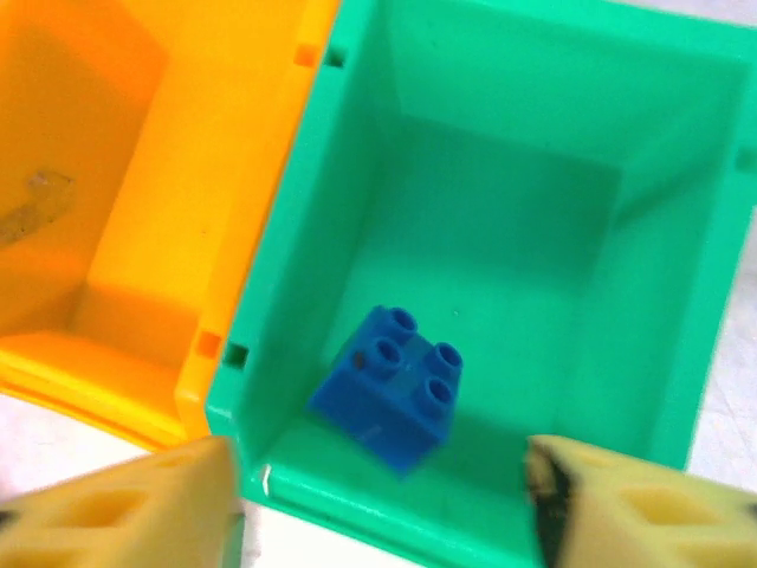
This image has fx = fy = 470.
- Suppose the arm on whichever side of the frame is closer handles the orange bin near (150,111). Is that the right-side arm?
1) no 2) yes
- 1
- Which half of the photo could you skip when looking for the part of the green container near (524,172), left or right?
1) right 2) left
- 2
